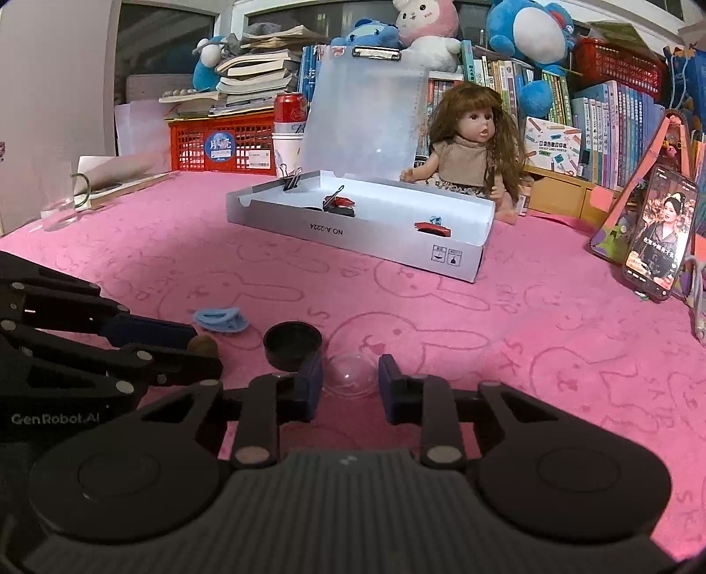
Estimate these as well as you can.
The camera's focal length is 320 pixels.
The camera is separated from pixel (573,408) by 15.1 centimetres.
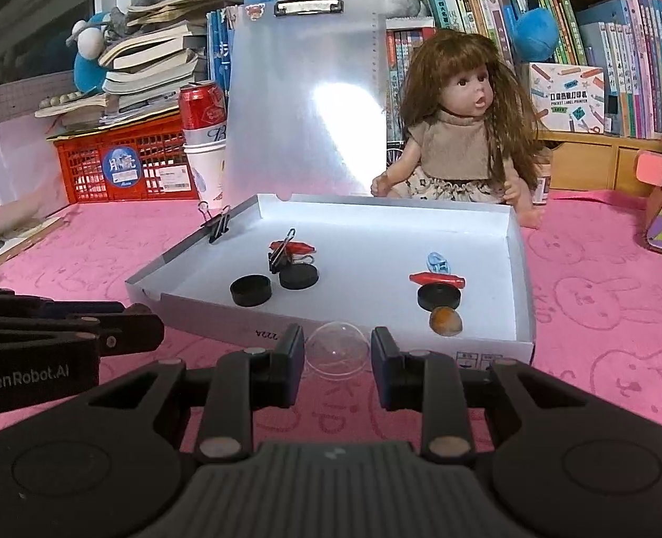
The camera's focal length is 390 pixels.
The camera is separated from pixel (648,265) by 30.0 centimetres.
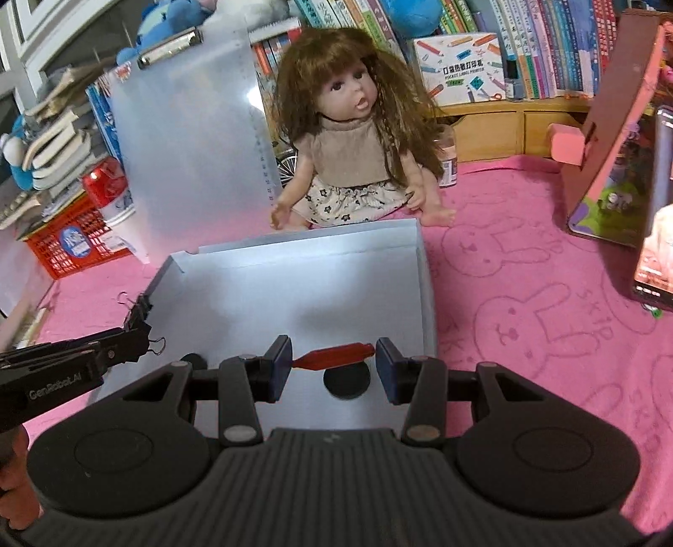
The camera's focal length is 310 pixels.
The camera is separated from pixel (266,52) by 33.1 centimetres.
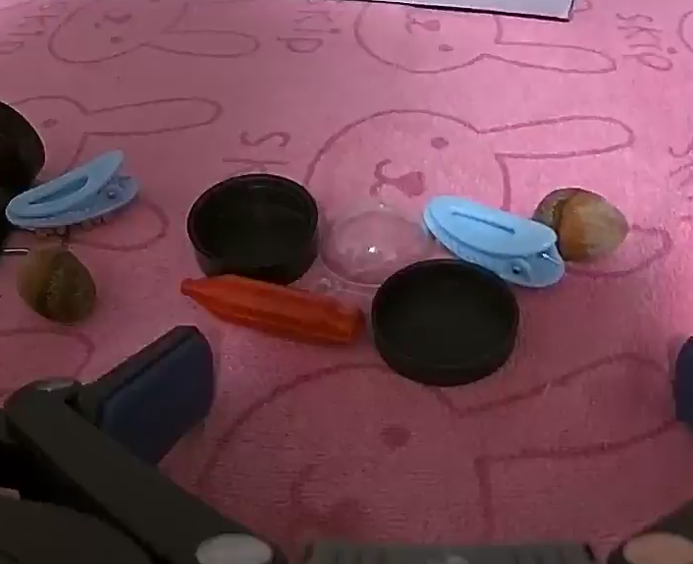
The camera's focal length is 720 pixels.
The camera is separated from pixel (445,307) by 17.0 centimetres.
